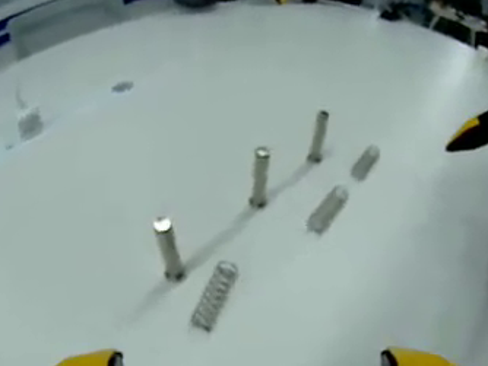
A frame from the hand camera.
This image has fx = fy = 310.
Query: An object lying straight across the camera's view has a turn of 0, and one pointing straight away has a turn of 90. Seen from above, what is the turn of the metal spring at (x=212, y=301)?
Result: 67 deg
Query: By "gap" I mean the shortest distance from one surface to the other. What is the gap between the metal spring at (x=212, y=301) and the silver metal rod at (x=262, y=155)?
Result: 7 centimetres
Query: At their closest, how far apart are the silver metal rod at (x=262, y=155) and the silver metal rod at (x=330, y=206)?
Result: 4 centimetres
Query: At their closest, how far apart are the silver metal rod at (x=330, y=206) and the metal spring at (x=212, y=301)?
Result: 7 centimetres
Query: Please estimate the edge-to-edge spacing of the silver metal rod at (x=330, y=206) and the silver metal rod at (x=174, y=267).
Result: 11 centimetres
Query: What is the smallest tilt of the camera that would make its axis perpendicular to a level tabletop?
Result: 49 deg
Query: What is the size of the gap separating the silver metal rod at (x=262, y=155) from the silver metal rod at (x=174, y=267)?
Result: 9 centimetres
